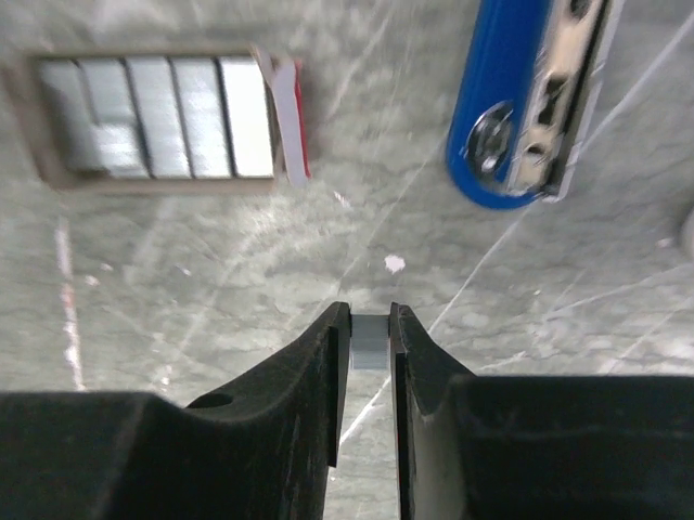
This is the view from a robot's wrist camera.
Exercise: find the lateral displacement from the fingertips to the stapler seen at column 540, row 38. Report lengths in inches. right by 1.8 in
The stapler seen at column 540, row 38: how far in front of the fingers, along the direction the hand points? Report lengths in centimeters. 4.1 cm
